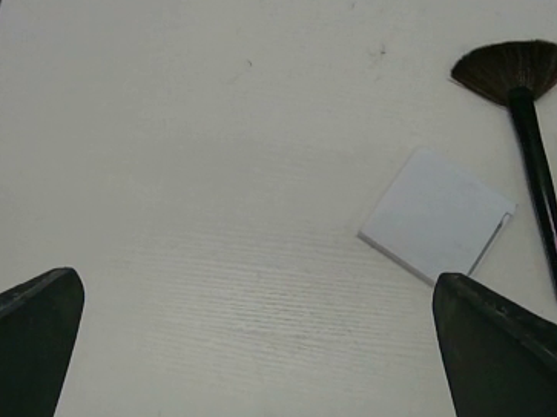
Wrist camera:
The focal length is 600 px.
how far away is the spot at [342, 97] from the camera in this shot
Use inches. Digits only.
16.5

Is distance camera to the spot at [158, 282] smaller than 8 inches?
No.

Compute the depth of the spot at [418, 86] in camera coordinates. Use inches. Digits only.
16.5

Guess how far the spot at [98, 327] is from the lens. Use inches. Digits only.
14.7

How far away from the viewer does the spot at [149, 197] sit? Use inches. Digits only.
15.7

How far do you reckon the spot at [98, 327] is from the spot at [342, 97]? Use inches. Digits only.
8.8

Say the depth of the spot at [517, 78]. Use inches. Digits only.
16.1

